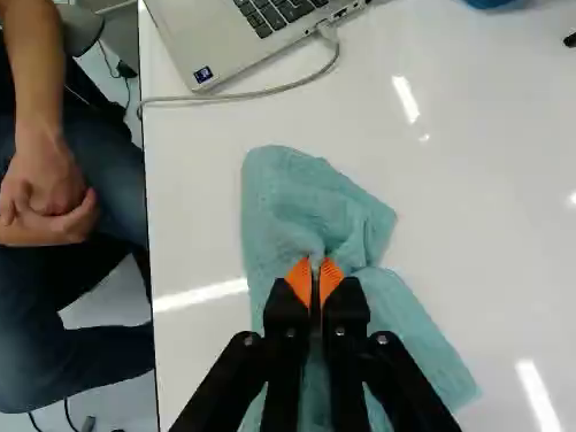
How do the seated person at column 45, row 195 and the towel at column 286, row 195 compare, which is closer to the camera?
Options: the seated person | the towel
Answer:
the towel
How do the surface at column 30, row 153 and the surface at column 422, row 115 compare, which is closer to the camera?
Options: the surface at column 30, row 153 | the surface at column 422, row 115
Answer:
the surface at column 422, row 115
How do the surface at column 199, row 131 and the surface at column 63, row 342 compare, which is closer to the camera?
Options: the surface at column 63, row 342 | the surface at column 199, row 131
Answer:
the surface at column 199, row 131
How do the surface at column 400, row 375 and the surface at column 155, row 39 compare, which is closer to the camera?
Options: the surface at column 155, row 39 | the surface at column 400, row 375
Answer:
the surface at column 400, row 375
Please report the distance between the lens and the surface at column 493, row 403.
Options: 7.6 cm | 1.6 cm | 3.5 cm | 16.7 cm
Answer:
16.7 cm
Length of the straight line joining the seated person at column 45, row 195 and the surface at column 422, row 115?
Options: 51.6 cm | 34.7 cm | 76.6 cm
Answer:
51.6 cm
